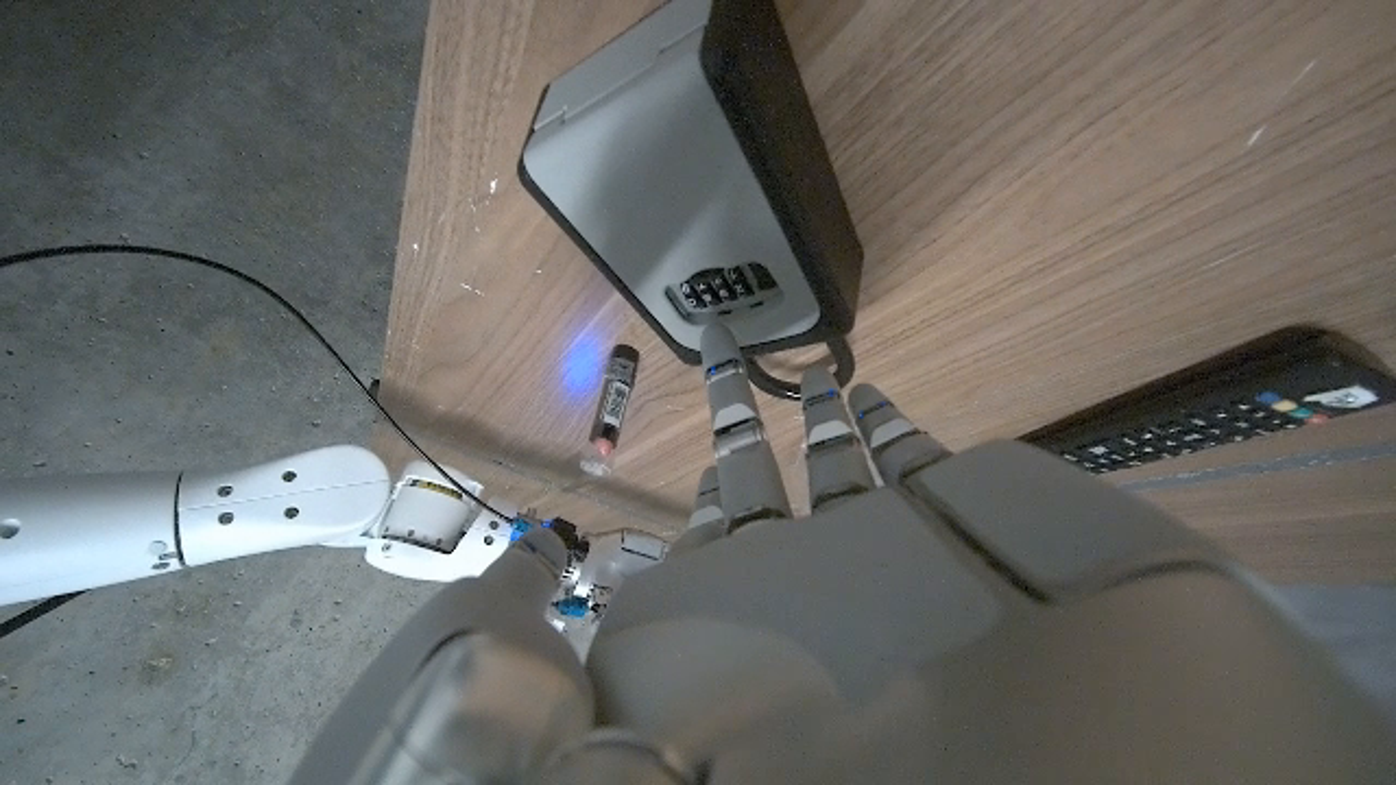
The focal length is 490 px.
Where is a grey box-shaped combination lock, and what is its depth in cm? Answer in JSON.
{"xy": [677, 171], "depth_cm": 15.2}
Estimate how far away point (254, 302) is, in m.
0.674
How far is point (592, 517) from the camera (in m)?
0.699
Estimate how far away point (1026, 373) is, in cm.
26.0
